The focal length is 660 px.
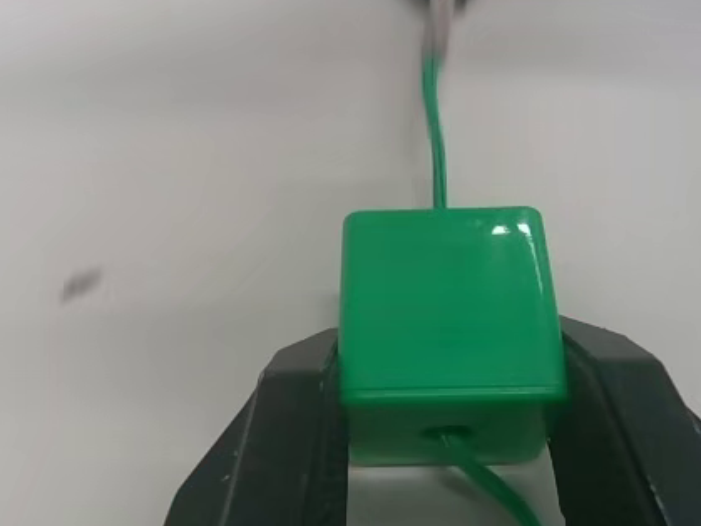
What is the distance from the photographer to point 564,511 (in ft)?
0.263

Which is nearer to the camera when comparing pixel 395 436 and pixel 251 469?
pixel 251 469

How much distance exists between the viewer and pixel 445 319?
0.270ft

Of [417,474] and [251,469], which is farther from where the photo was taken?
[417,474]

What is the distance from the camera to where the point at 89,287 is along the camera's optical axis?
118 mm

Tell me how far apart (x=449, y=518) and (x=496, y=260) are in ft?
0.120

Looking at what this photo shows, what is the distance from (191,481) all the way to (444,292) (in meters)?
0.038

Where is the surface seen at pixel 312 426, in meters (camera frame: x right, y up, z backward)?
(-0.004, -0.017, -0.068)

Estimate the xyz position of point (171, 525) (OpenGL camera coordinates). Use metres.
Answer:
(-0.017, -0.025, -0.062)

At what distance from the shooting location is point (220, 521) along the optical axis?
61 millimetres

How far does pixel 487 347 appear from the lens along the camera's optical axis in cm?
8.0

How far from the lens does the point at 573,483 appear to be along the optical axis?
0.250 ft

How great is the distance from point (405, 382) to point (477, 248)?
2.2cm

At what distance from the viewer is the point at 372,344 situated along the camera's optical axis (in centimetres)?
8.1

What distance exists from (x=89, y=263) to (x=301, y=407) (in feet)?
0.218

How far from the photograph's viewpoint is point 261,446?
2.61 inches
